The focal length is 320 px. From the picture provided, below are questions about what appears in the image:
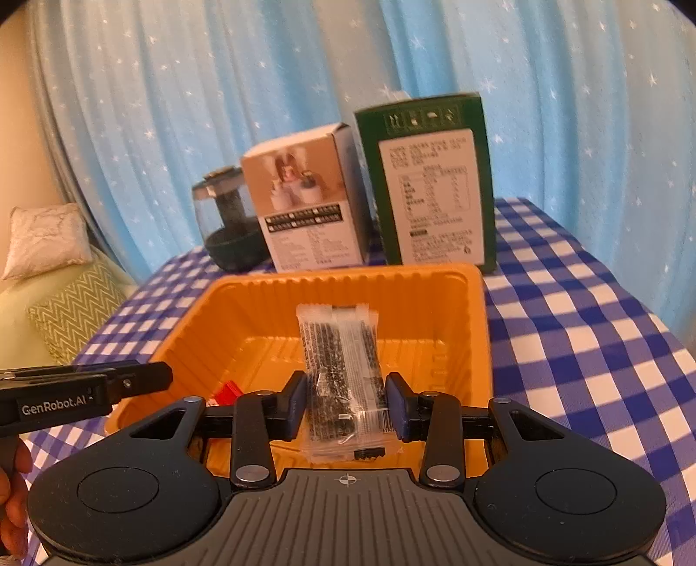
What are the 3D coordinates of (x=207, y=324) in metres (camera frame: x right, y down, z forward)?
(-0.142, 0.023, 0.308)

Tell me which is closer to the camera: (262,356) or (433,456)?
(433,456)

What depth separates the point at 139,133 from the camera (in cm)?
74.7

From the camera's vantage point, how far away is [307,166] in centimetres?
38.0

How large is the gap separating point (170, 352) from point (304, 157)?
273 millimetres

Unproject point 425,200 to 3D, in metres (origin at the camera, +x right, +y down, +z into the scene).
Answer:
(0.078, -0.101, 0.311)

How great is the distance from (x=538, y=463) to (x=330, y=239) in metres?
0.40

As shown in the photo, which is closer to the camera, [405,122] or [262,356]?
[405,122]

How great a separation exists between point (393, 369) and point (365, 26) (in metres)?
0.54

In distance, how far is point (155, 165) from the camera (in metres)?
0.81

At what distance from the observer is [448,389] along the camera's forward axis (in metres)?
0.24

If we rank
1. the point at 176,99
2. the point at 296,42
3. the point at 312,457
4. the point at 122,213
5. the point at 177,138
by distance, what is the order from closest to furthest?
the point at 312,457 → the point at 296,42 → the point at 176,99 → the point at 177,138 → the point at 122,213

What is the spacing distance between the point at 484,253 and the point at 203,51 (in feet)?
2.56

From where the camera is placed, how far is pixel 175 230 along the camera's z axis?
95.8cm

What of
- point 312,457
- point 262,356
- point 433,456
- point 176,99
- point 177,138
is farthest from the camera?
point 177,138

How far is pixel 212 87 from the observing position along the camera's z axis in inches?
24.37

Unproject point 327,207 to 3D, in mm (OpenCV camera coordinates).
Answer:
(-26, -120, 408)

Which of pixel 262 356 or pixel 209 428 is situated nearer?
pixel 209 428

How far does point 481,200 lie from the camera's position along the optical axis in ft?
1.00

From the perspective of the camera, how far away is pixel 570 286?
0.964 feet

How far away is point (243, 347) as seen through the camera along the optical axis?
0.34 meters

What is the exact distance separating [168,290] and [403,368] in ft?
1.53

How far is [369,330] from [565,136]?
63.4cm
